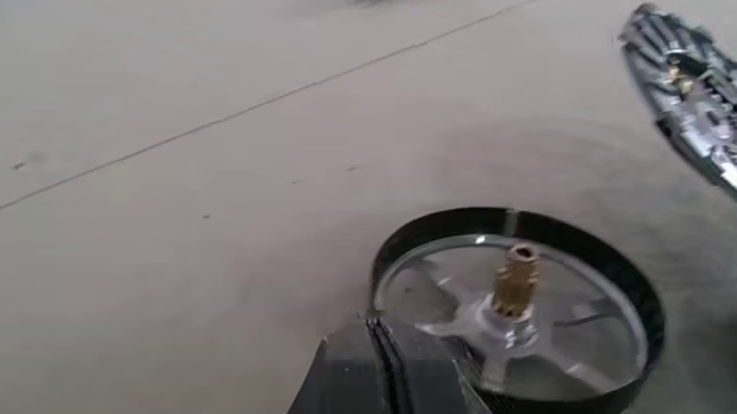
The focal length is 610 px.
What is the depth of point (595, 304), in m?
0.196
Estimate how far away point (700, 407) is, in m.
0.173
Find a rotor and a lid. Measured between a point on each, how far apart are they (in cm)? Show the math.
Rotor: at (517, 313), depth ~ 18.0 cm
Lid: at (719, 98), depth ~ 20.7 cm
Gap across the image ~ 10.8 cm
Depth gap = 20.7 - 18.0 = 2.7 cm
Distance = sqrt(gap across the image**2 + depth gap**2) = sqrt(10.8**2 + 2.7**2) = 11.1 cm
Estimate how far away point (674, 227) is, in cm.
23.5
